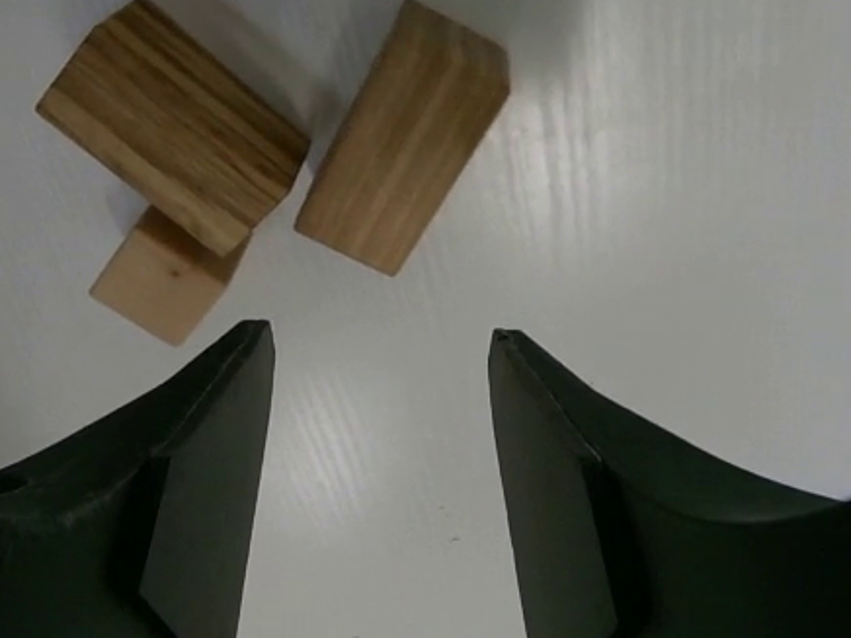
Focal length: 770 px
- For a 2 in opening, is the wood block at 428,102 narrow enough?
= yep
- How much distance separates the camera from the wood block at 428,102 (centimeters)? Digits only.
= 17.4
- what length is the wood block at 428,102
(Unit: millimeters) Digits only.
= 63
